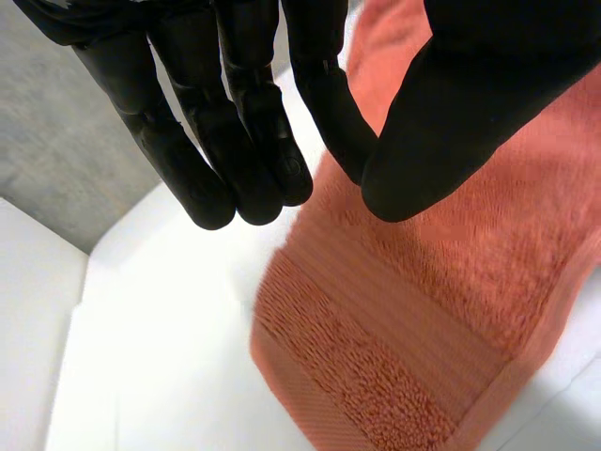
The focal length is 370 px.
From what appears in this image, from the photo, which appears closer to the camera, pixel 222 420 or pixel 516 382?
pixel 516 382

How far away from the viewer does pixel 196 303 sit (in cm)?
28.7

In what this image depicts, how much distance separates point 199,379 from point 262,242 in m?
0.107

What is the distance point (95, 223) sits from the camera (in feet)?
1.874

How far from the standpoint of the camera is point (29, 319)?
1.210ft

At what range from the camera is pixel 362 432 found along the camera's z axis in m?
0.151

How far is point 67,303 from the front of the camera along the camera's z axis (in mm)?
433

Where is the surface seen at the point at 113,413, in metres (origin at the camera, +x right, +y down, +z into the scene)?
(-0.132, 0.130, 0.256)

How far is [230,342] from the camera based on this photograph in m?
0.234

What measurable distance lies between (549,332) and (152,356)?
252 millimetres

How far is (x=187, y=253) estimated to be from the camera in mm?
354

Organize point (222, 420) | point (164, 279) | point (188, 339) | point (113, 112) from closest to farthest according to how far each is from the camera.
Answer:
point (222, 420) → point (188, 339) → point (164, 279) → point (113, 112)

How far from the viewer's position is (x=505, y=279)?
0.148 metres

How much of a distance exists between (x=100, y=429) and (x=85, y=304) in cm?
21.0

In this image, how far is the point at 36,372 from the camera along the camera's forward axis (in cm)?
32.6

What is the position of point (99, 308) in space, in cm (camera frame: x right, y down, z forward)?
(-21.6, 8.5, 39.0)

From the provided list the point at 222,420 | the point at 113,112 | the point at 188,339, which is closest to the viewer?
the point at 222,420

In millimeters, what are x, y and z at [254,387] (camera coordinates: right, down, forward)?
(-26, 87, 200)

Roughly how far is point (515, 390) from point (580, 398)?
18mm

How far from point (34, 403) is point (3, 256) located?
0.193m

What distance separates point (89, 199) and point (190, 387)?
1.428 ft

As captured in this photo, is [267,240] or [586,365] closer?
[586,365]
